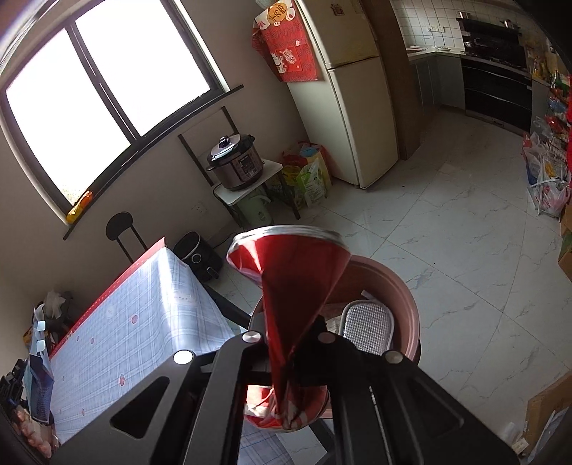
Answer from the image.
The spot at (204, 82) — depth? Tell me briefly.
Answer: Close to 120.2 centimetres.
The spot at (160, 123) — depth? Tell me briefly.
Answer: Close to 115.2 centimetres.
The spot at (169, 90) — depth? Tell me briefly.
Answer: Close to 109.3 centimetres.
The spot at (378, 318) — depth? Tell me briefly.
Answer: Close to 32.0 centimetres.
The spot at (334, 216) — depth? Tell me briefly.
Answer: Close to 141.3 centimetres.
